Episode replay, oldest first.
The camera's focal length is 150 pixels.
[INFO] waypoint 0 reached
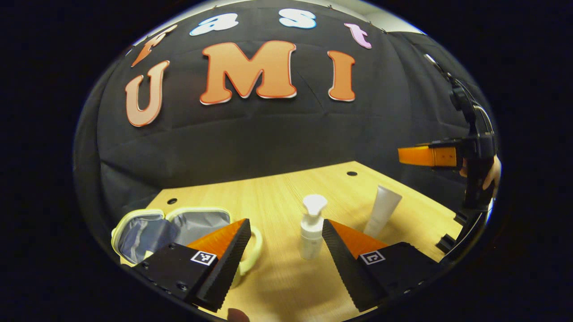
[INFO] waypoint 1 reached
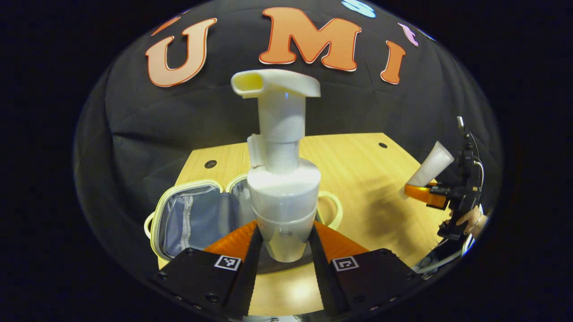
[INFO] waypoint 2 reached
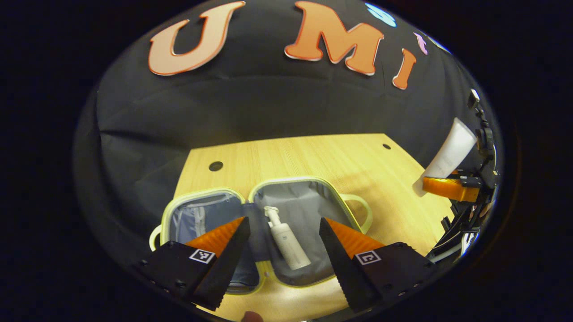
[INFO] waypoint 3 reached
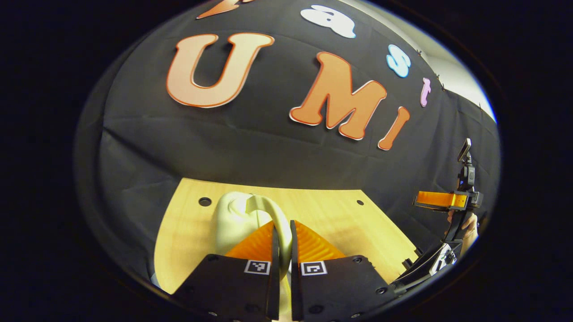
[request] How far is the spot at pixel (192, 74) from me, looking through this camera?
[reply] In this image, the depth of the spot at pixel (192, 74) is roughly 28.8 centimeters.
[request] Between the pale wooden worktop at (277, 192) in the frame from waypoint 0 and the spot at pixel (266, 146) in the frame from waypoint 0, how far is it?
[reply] In the real scene, the spot at pixel (266, 146) in the frame from waypoint 0 and the pale wooden worktop at (277, 192) in the frame from waypoint 0 are separated by 21.0 centimeters, point to point.
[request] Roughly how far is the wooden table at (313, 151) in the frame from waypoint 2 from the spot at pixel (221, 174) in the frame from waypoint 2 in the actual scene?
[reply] From the wooden table at (313, 151) in the frame from waypoint 2 to the spot at pixel (221, 174) in the frame from waypoint 2 it is 37.1 centimeters.
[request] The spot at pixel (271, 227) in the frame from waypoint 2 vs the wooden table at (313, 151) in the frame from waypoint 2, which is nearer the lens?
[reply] Of the spot at pixel (271, 227) in the frame from waypoint 2 and the wooden table at (313, 151) in the frame from waypoint 2, the lower depth value goes to the spot at pixel (271, 227) in the frame from waypoint 2.
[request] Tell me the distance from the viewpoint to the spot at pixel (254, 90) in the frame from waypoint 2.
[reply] The picture puts the spot at pixel (254, 90) in the frame from waypoint 2 at a depth of 38.0 centimeters.
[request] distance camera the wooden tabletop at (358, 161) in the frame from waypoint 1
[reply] The picture puts the wooden tabletop at (358, 161) in the frame from waypoint 1 at a depth of 57.3 centimeters.
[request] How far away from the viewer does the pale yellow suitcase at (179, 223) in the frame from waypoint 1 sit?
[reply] The camera sees the pale yellow suitcase at (179, 223) in the frame from waypoint 1 at a depth of 29.5 centimeters.
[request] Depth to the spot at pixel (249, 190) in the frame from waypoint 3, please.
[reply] The camera depth at the spot at pixel (249, 190) in the frame from waypoint 3 is 64.4 centimeters.
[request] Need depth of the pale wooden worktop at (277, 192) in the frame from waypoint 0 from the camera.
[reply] The pale wooden worktop at (277, 192) in the frame from waypoint 0 appears at a camera distance of 55.4 centimeters.
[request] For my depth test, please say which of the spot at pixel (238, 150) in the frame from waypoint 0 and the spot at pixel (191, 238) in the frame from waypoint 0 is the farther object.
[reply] Of the spot at pixel (238, 150) in the frame from waypoint 0 and the spot at pixel (191, 238) in the frame from waypoint 0, the camera is farther from the spot at pixel (238, 150) in the frame from waypoint 0.
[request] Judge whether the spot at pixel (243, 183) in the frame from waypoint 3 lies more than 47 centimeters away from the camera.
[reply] yes
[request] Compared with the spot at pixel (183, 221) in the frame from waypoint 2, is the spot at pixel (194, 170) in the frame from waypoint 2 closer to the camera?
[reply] no
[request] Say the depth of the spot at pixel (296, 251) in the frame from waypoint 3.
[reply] The z-distance from the camera to the spot at pixel (296, 251) in the frame from waypoint 3 is 8.3 centimeters.
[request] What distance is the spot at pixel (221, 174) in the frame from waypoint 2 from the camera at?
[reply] The camera sees the spot at pixel (221, 174) in the frame from waypoint 2 at a depth of 46.4 centimeters.
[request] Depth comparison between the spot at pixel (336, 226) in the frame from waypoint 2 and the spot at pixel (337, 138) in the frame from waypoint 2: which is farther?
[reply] From the camera's viewpoint, the farther of the spot at pixel (336, 226) in the frame from waypoint 2 and the spot at pixel (337, 138) in the frame from waypoint 2 is the spot at pixel (337, 138) in the frame from waypoint 2.
